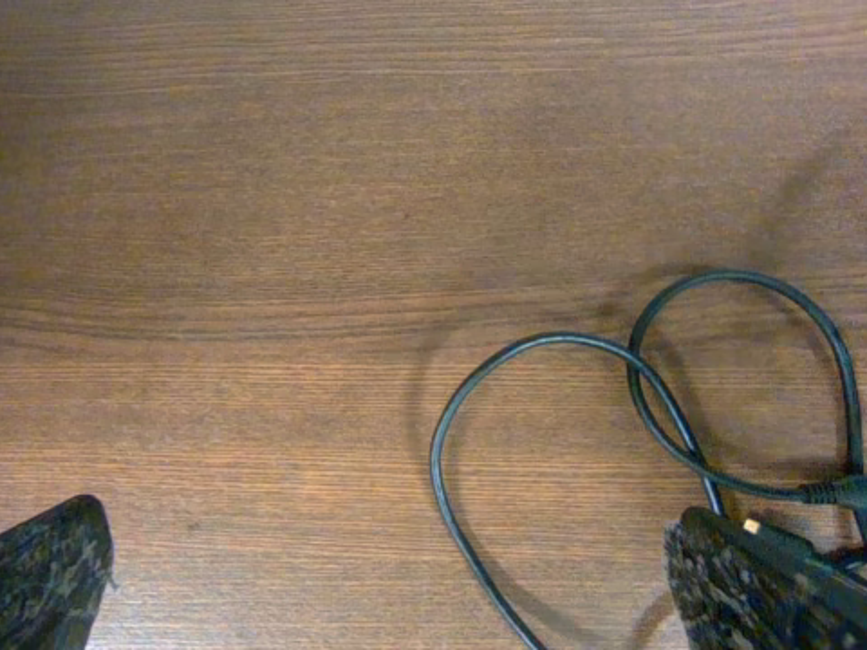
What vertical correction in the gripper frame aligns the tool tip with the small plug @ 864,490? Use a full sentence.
The TCP, moving up or down in the end effector's frame to center on the small plug @ 864,490, needs to go 10.9 centimeters down.
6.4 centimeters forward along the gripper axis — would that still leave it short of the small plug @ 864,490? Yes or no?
yes
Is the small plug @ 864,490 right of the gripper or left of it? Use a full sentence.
To center on the small plug @ 864,490, the arm must translate right.
